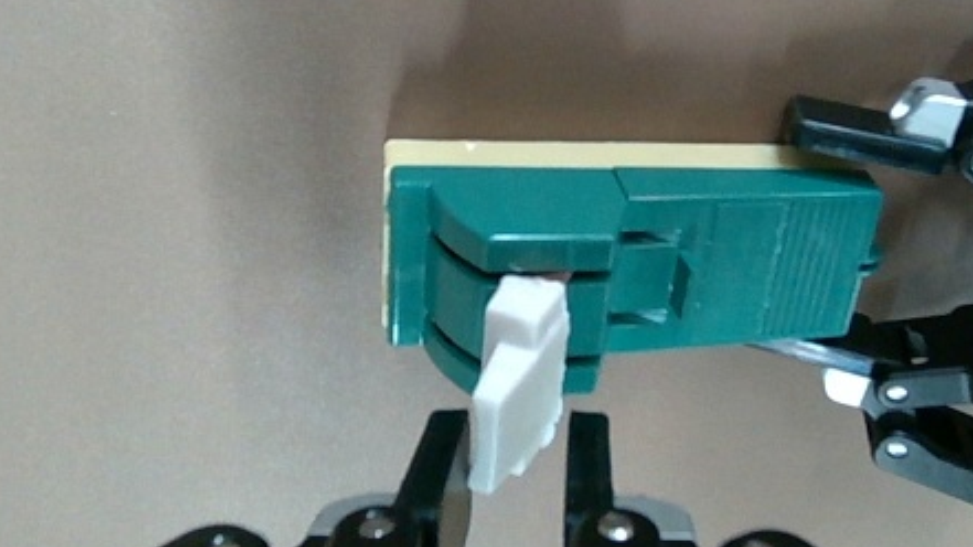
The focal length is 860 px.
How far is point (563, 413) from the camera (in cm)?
25.2
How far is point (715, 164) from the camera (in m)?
0.211
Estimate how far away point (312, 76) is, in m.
0.196
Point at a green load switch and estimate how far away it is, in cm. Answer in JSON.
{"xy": [744, 245], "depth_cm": 20.3}
